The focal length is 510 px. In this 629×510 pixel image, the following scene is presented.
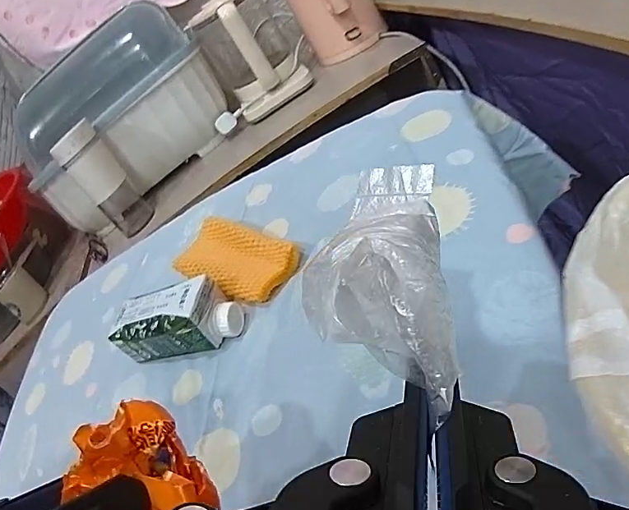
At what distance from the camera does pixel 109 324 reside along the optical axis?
1.878ft

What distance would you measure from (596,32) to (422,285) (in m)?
0.411

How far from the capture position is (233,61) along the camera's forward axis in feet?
2.867

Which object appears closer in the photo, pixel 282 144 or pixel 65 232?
pixel 282 144

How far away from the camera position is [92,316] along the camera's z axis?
61.7cm

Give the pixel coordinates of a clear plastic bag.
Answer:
(383, 286)

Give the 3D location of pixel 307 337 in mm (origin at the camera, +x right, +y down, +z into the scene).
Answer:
(-6, 59, 362)

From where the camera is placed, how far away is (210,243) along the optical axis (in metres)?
0.484

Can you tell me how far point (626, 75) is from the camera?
1.555ft

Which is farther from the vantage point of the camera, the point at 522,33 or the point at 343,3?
the point at 343,3

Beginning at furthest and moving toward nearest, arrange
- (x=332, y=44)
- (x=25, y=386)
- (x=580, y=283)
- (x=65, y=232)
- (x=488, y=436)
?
(x=65, y=232)
(x=332, y=44)
(x=25, y=386)
(x=580, y=283)
(x=488, y=436)

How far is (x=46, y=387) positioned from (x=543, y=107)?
31.51 inches

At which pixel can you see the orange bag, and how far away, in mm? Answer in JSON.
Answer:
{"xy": [131, 457], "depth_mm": 173}

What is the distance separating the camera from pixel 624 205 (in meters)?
0.247

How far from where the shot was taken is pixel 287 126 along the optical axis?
783 millimetres

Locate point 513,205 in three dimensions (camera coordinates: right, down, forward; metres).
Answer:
(0.141, -0.036, 0.344)

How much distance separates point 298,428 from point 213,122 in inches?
27.18

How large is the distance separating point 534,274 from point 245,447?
218 millimetres

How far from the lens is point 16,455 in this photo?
0.505m
